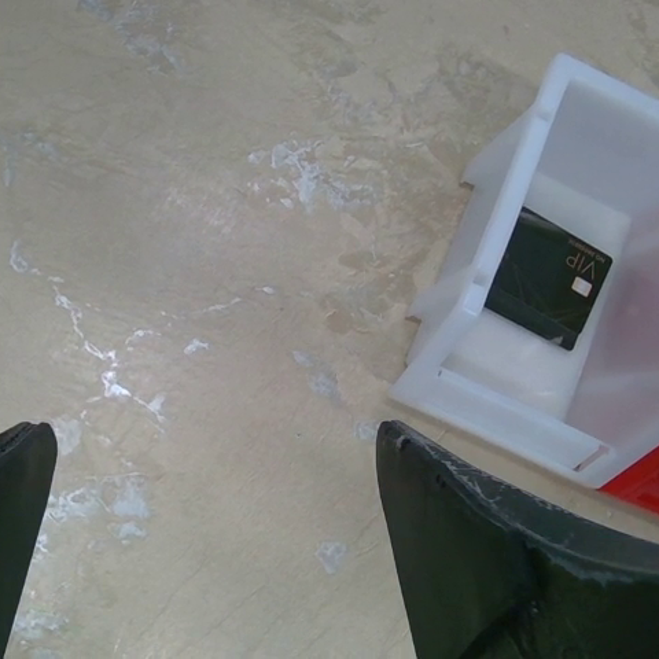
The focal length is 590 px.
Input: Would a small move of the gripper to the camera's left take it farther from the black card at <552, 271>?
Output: Yes
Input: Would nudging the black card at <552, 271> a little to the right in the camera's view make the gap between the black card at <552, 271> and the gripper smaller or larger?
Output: Larger
